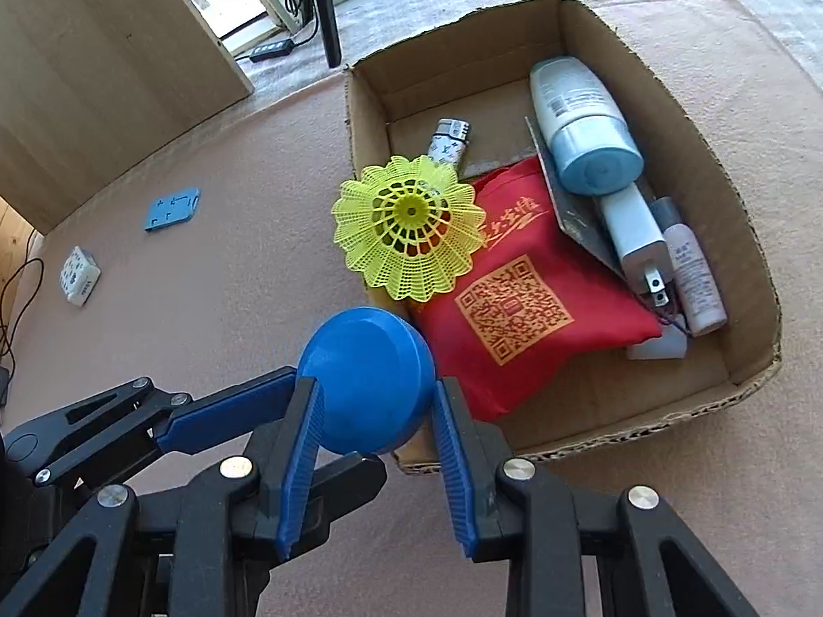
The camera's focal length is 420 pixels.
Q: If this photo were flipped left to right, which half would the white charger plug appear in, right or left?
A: Left.
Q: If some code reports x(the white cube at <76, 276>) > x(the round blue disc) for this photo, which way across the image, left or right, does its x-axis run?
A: Left.
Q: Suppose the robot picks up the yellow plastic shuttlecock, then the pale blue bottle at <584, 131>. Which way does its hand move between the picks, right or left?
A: Right.
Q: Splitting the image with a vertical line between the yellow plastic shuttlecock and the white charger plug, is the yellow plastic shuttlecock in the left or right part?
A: Left.
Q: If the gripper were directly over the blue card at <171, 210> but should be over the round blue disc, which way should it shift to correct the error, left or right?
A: Right.
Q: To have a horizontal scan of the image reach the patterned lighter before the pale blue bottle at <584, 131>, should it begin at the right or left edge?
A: Left.
